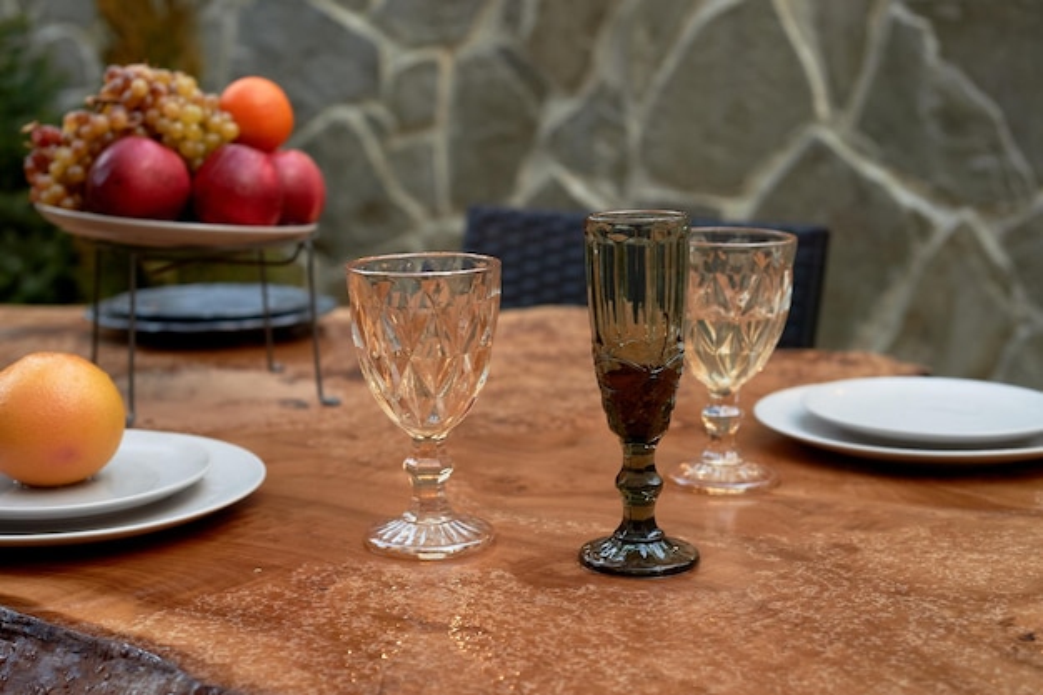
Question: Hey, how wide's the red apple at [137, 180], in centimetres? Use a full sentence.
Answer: For the red apple at [137, 180], the width is 8.0 centimetres.

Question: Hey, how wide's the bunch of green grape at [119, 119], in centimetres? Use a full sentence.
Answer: For the bunch of green grape at [119, 119], the width is 10.6 centimetres.

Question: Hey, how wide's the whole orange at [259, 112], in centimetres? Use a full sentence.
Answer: For the whole orange at [259, 112], the width is 6.4 centimetres.

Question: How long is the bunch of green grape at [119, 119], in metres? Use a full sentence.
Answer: The maximum extent of the bunch of green grape at [119, 119] is roughly 0.164 metres.

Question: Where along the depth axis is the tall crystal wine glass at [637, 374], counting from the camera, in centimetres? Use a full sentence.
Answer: Seen from the camera, the tall crystal wine glass at [637, 374] lies at a depth of 132.9 centimetres.

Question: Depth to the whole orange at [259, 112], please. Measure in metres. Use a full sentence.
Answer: The distance from the camera to the whole orange at [259, 112] is 1.772 metres.

